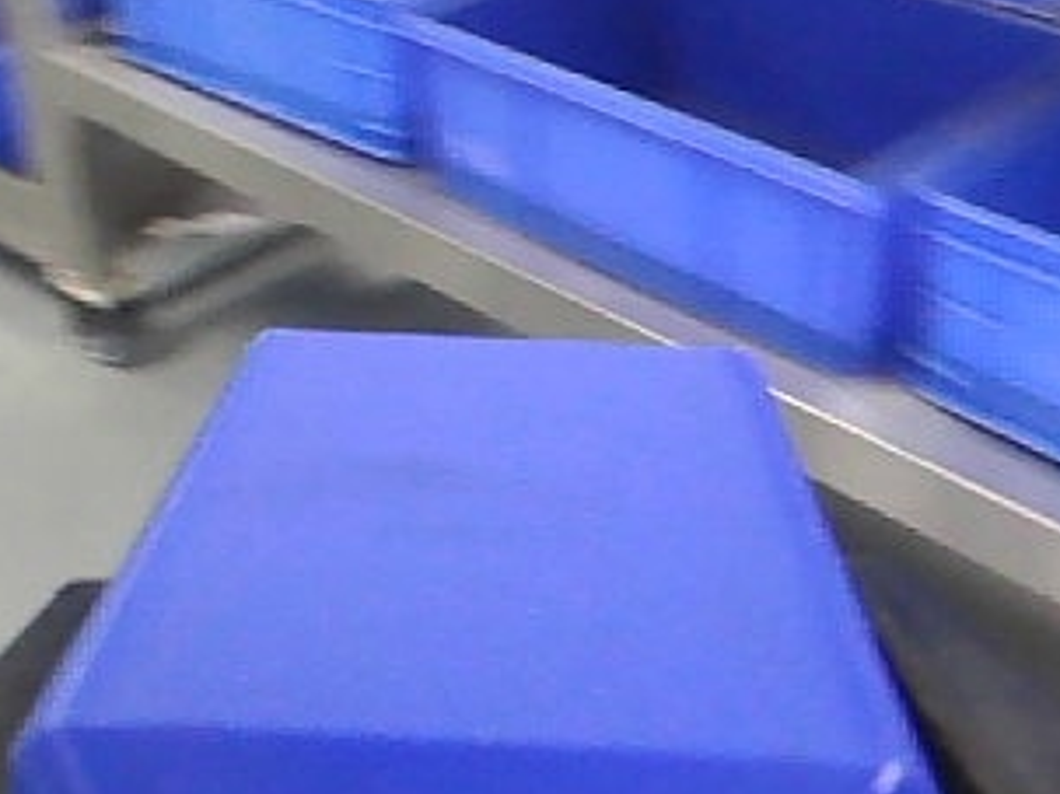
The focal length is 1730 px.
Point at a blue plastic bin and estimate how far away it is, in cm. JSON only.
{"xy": [477, 778], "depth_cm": 8.6}
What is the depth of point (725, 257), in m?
1.267
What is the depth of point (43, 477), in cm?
183.0
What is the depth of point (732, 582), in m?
0.104
